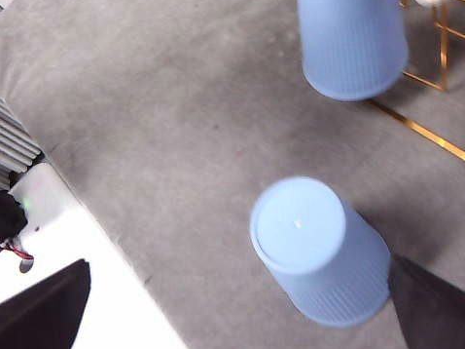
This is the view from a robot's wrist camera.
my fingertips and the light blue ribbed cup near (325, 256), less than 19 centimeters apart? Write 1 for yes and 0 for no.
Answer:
1
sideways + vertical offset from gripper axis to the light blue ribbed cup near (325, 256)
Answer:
right: 4.6 centimeters; down: 6.0 centimeters
